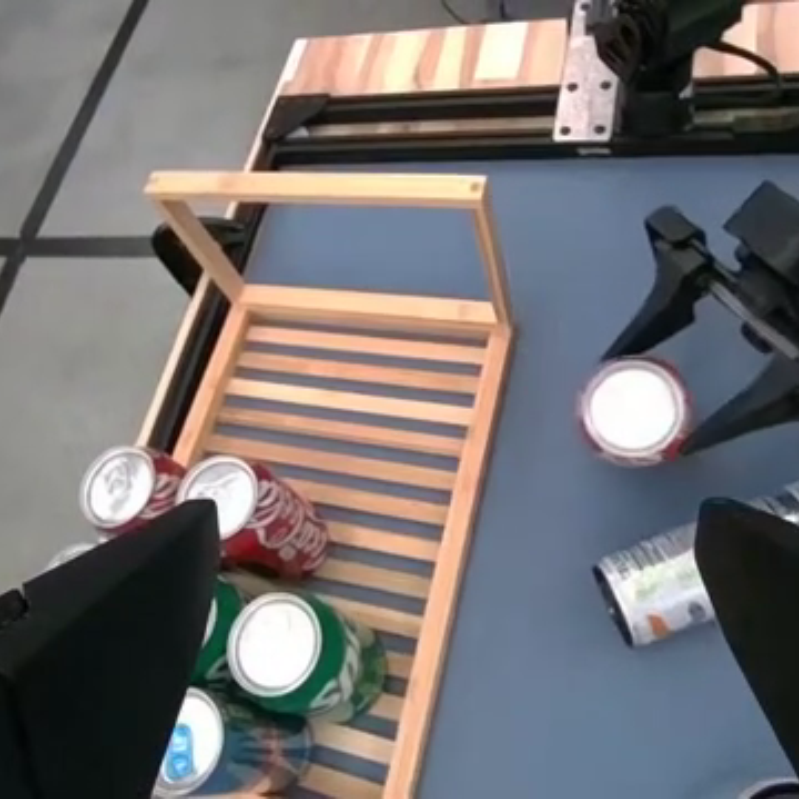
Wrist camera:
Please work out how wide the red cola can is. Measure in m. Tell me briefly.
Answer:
The width of the red cola can is 0.066 m.
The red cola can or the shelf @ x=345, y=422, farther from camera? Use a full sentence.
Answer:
Of the pair the red cola can and the shelf, the one farther out is the shelf.
